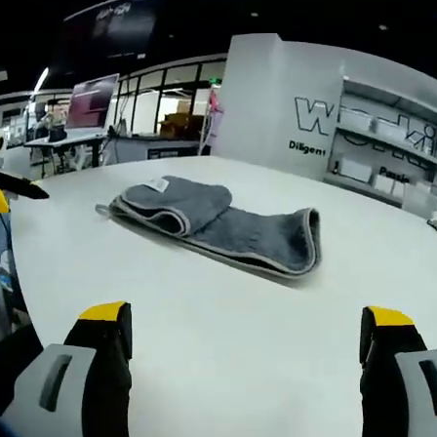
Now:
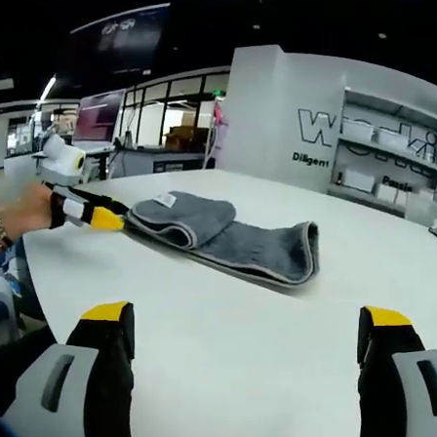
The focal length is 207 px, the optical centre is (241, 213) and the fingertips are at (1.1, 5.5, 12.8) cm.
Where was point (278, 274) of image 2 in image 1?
[279, 264]
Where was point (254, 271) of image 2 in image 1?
[253, 261]
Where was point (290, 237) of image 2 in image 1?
[289, 224]
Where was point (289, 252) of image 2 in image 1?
[288, 239]
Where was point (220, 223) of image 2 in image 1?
[216, 209]
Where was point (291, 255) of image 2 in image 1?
[290, 243]
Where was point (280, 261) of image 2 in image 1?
[279, 250]
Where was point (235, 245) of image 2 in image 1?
[231, 232]
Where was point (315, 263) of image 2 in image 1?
[317, 253]
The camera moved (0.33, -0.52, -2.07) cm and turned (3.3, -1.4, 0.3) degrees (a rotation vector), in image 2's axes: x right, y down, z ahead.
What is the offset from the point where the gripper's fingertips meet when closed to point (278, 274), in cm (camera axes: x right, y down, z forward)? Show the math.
Same point in image 1: (279, 264)
Lens distortion: small
Corrected for the turn = (279, 264) rotated by (-3.3, 1.4, -0.3) degrees = (285, 277)
Disparity in x = 285 - 278 = 7 px, too small to triangulate
Estimated depth ~ 27.8 cm
Right of the camera ~ 5.2 cm
Down from the camera ~ 8.6 cm
From the fingertips = (right, down, depth) - fingertips = (5.2, 8.6, 27.8) - (1.1, 5.5, 12.8) = (4.1, 3.1, 15.0) cm
Between the fingers? no
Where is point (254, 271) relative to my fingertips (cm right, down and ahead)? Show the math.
Same point in image 1: (253, 261)
Lens distortion: small
Corrected for the turn = (253, 261) rotated by (-3.3, 1.4, -0.3) degrees = (259, 274)
Disparity in x = 259 - 254 = 5 px, too small to triangulate
Estimated depth ~ 28.7 cm
Right of the camera ~ 1.8 cm
Down from the camera ~ 8.3 cm
From the fingertips = (right, down, depth) - fingertips = (1.8, 8.3, 28.7) - (1.1, 5.5, 12.8) = (0.7, 2.8, 15.9) cm
Between the fingers? no
